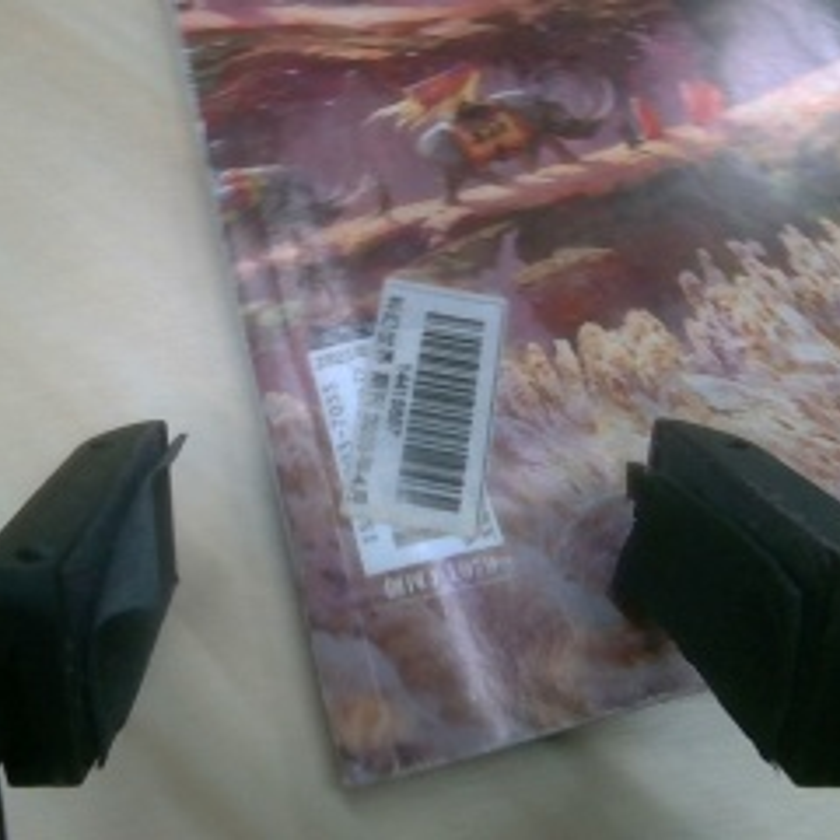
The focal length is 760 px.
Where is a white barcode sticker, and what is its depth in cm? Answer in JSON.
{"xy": [414, 488], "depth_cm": 12.4}
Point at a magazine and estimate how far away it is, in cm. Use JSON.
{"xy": [600, 215], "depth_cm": 14.4}
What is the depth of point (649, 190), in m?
0.14
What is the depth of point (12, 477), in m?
0.13
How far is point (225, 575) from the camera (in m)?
0.13
